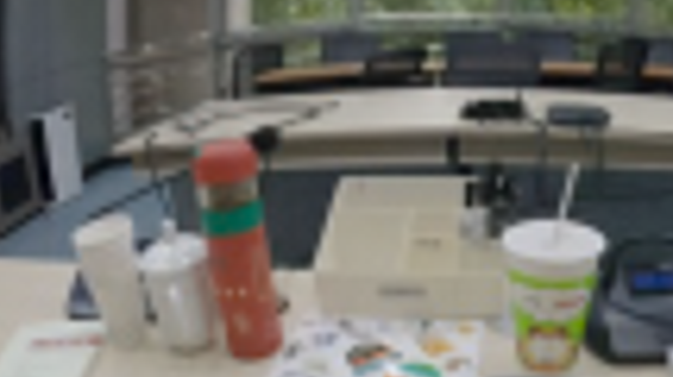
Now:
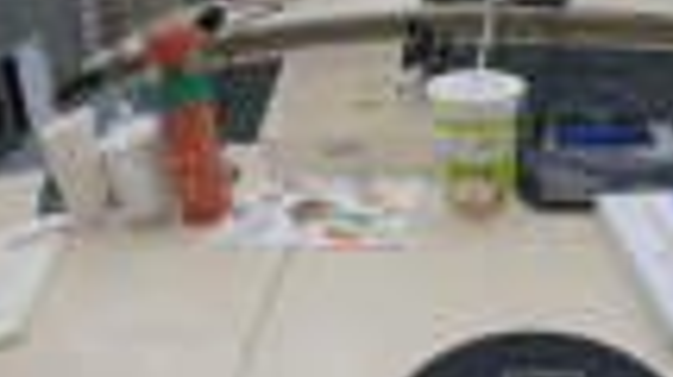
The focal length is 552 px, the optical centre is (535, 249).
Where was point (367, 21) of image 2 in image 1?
[409, 136]
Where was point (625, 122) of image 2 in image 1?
out of view
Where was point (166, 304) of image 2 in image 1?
out of view
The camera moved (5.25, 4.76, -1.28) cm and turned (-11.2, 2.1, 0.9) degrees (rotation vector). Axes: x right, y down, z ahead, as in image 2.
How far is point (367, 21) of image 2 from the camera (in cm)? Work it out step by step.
Same point in image 1: (409, 136)
Lens distortion: too large to triangulate
Depth by eye ≈ 152.1 cm
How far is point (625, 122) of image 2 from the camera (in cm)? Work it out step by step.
Same point in image 1: out of view, so can't triangulate
Depth by eye ≈ 64.2 cm
